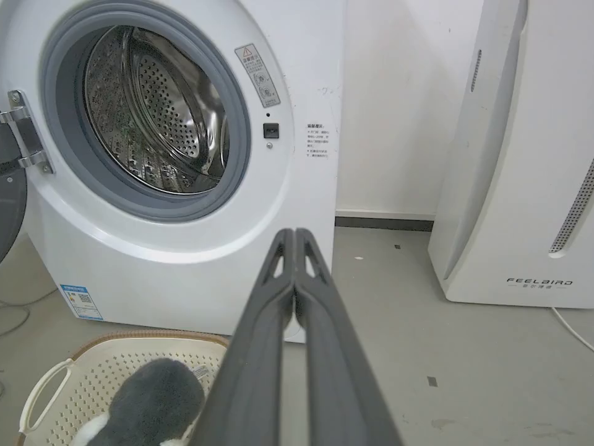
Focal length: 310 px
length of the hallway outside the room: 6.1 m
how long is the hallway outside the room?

6.1 m

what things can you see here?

washing machine, basket, fuzzy grey item, white appliance, cables, gripper

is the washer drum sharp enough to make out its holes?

yes, fairly clear

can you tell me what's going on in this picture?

a dark gripper points toward an open, empty front-loading washing machine, with a basket holding a fuzzy grey item on the floor and a white appliance off to the right.

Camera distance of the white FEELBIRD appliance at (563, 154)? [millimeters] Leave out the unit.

525

